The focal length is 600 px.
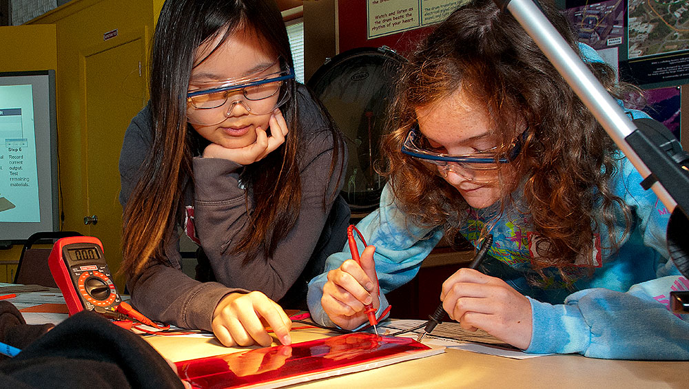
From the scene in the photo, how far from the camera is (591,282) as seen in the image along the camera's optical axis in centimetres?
103

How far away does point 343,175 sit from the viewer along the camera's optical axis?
126 cm

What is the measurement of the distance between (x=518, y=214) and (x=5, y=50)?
13.6ft

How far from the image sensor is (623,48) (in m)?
1.66

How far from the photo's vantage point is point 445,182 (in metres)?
1.07

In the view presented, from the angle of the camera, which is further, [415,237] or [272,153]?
[272,153]

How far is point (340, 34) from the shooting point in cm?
254

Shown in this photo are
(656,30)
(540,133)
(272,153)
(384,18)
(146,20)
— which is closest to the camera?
(540,133)

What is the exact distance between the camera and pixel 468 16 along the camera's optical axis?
0.96 m

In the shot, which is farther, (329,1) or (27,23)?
(27,23)

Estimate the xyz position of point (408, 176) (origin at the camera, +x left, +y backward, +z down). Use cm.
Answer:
(-11, -106, -3)

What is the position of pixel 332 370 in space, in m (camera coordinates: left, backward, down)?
(0.01, -0.68, 0.20)

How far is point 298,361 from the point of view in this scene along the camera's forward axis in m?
0.72

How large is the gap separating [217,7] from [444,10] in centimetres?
126

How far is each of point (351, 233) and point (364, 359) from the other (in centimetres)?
27

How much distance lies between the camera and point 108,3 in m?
3.52

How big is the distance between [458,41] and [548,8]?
14 centimetres

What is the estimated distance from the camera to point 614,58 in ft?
5.50

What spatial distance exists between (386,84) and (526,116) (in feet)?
3.74

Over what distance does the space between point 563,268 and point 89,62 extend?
348cm

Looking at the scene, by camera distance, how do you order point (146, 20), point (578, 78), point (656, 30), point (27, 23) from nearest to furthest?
1. point (578, 78)
2. point (656, 30)
3. point (146, 20)
4. point (27, 23)

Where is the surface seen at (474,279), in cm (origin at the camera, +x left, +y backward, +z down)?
(-17, -80, 11)

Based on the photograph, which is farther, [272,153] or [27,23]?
[27,23]
